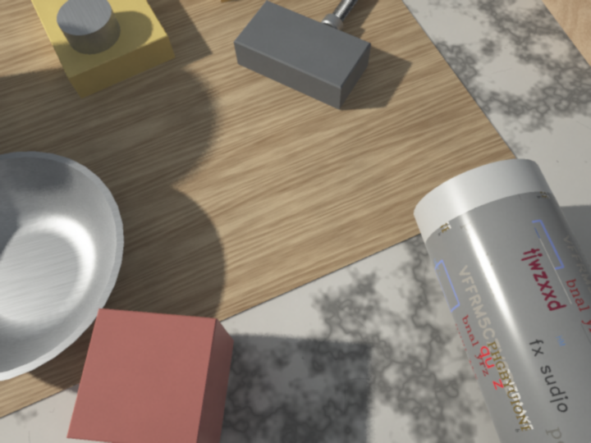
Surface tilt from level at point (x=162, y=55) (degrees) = 90
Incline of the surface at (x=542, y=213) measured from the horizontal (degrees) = 19
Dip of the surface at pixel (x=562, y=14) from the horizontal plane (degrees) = 90
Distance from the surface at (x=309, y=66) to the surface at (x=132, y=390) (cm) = 18
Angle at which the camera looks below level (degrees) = 66
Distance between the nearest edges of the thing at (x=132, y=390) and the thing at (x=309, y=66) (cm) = 13
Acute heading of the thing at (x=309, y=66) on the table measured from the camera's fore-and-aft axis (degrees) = 56
